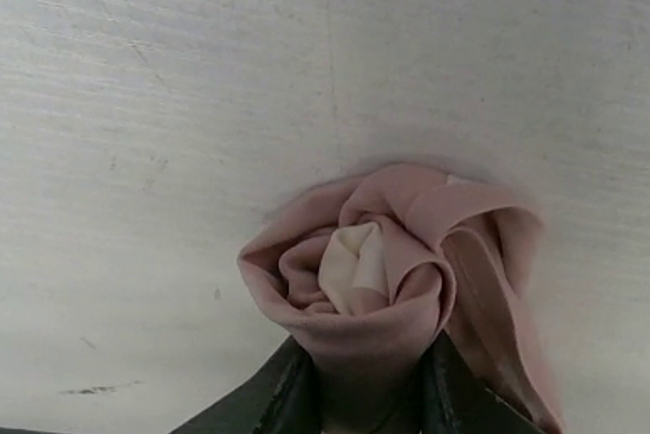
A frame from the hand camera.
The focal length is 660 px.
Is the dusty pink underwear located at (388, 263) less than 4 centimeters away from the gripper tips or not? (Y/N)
Y
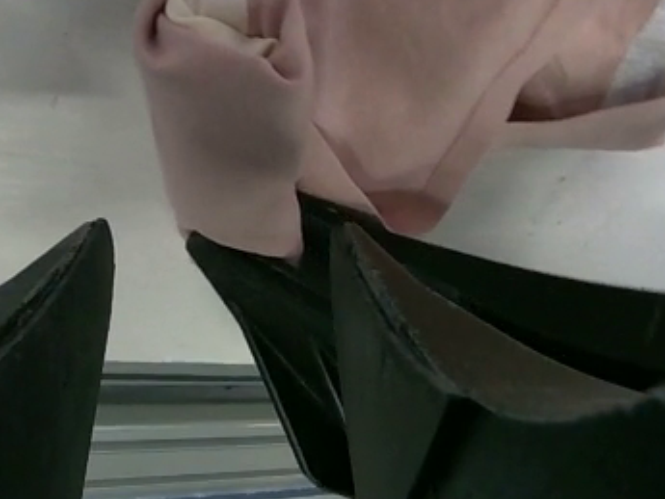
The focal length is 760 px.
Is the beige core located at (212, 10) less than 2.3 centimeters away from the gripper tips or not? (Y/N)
N
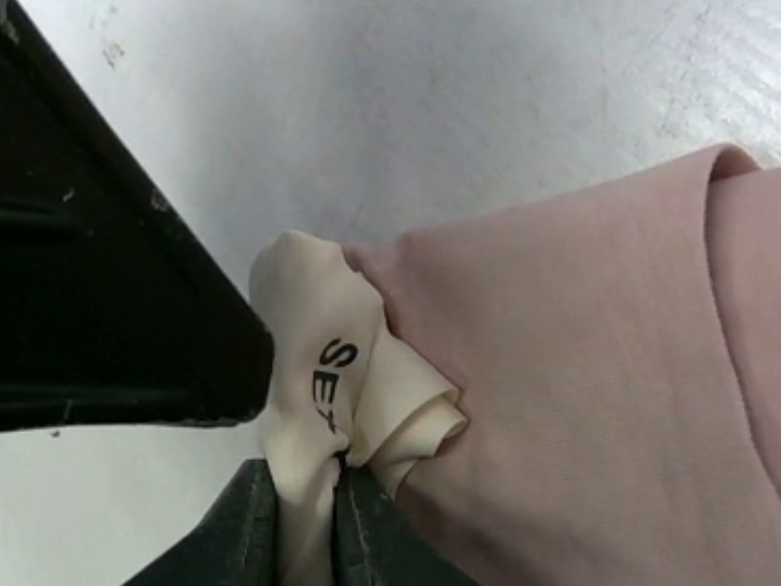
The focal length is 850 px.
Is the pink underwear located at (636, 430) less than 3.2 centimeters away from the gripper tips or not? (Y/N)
N
